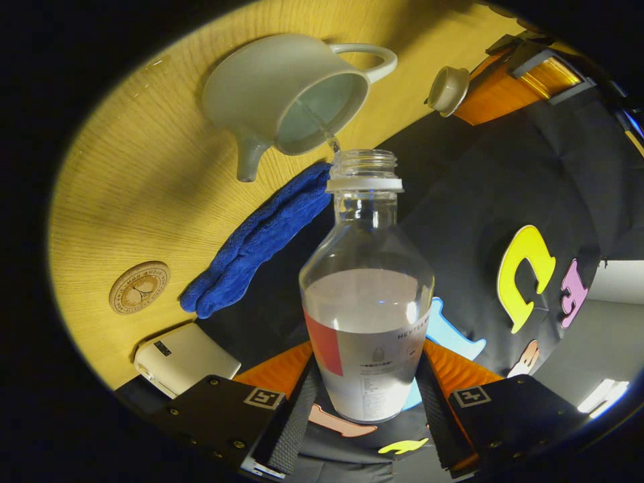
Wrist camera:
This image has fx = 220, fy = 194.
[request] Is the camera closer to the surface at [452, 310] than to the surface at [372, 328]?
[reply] nope
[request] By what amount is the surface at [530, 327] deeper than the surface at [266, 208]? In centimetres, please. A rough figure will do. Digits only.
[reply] 8
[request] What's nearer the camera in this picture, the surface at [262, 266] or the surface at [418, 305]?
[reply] surface at [418, 305]
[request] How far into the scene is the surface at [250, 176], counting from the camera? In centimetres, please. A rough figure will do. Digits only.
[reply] 12
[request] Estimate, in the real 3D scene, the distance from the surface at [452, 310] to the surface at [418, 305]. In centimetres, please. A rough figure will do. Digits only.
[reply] 45
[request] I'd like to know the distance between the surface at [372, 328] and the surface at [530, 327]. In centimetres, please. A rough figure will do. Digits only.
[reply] 76
